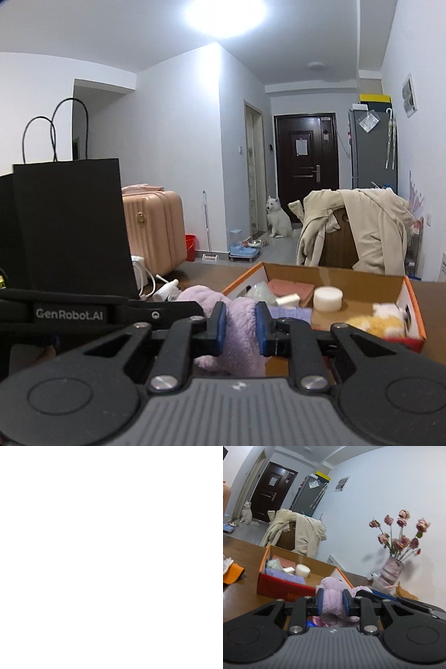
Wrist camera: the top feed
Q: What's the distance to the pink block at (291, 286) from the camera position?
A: Maybe 19.8 in.
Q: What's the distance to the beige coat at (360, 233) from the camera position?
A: Maybe 39.2 in.
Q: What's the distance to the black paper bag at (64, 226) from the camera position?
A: Maybe 13.3 in.
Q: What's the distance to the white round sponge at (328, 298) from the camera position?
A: Maybe 17.4 in.
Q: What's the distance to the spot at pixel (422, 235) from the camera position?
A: Maybe 59.9 in.
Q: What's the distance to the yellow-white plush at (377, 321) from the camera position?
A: Maybe 12.0 in.
